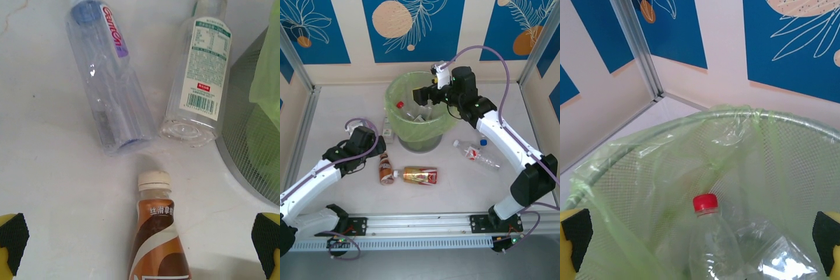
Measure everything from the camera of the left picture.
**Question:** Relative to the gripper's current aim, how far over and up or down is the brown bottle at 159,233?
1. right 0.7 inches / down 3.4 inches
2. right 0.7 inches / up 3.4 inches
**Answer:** 1. right 0.7 inches / down 3.4 inches

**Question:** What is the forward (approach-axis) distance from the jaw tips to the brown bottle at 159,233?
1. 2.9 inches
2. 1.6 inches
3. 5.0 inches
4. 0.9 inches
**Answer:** 1. 2.9 inches

